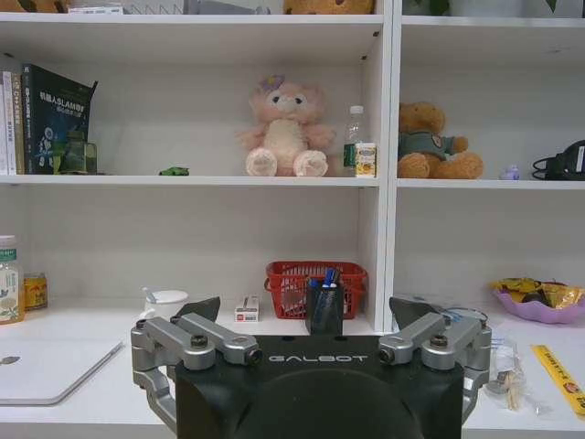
**Do you think the spot at pixel (x=410, y=274) or the spot at pixel (x=283, y=318) is closer to the camera?**
The closer one is the spot at pixel (x=283, y=318).

**depth from camera for the spot at pixel (x=518, y=354)
A rough figure will do.**
About 28in from the camera.

**Between the spot at pixel (x=410, y=274) and the spot at pixel (x=470, y=251), how far is it? A rough figure will do.**
~7in

